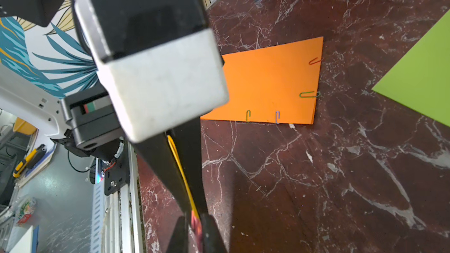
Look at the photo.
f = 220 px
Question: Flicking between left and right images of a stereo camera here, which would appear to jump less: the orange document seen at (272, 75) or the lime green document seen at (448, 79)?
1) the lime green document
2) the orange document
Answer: 2

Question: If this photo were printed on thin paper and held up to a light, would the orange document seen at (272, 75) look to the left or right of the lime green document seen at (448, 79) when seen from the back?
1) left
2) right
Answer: 2

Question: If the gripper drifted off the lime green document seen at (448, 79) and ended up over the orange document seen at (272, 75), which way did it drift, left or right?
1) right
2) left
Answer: 2

